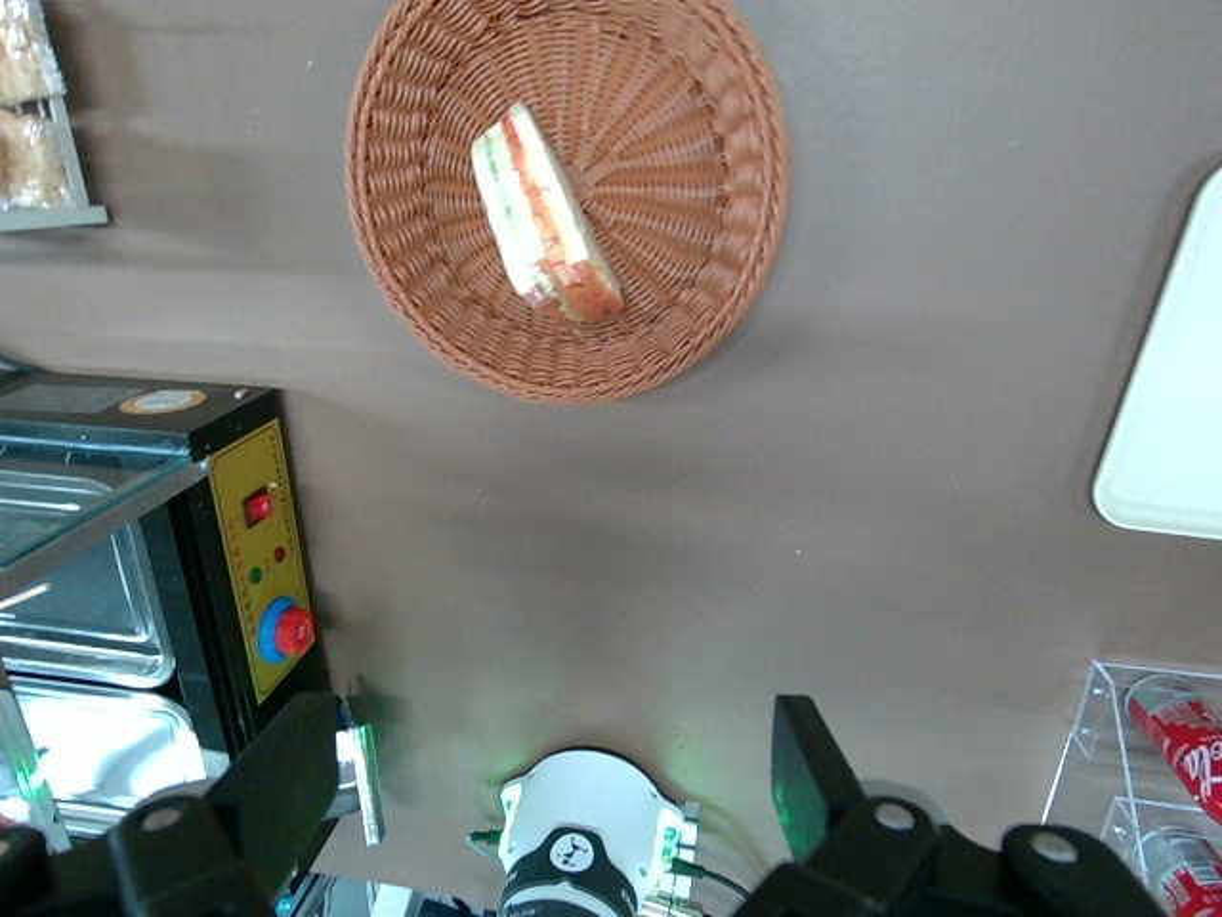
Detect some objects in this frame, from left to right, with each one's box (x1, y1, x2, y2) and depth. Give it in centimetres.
1. brown wicker basket: [348, 0, 789, 401], 49.9 cm
2. wrapped sandwich: [472, 103, 622, 323], 43.4 cm
3. clear acrylic rack: [1044, 661, 1222, 885], 65.5 cm
4. white tray: [1094, 172, 1222, 539], 54.3 cm

